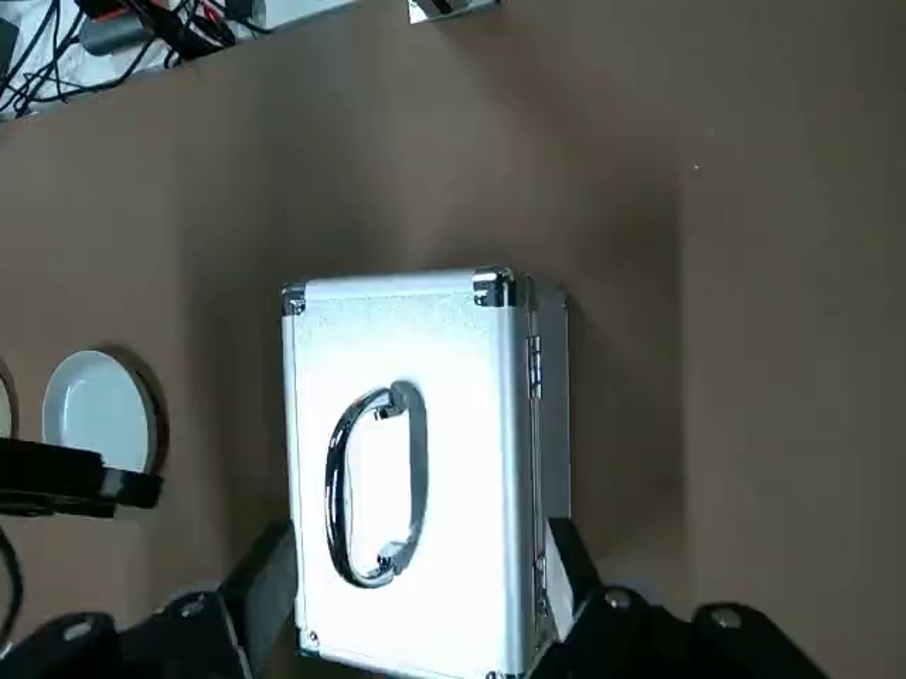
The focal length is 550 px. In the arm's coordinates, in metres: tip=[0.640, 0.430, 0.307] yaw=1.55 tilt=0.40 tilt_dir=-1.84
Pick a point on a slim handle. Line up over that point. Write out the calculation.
Slim handle: pixel (336, 495)
Spot straight below the gripper: (589, 403)
Error right in the image ≈ -0.096 m
Error up in the image ≈ -0.027 m
Image right, in the arm's axes = (cos(yaw), sin(yaw)) = (cos(1.55), sin(1.55)) = (0.021, 1.000)
Image up, in the arm's axes = (-sin(yaw), cos(yaw)) = (-1.000, 0.021)
Move = error right × image right + error up × image up = -0.096 × (0.021, 1.000) + (-0.027) × (-1.000, 0.021) = (0.025, -0.097) m
New position = tip + move = (0.640, 0.430) + (0.025, -0.097) = (0.665, 0.333) m
Distance to move = √(0.025² + (-0.097)²) = 0.100 m
Lined up before the move (within 0.02 m)? 0.100 ≥ 0.02, so no
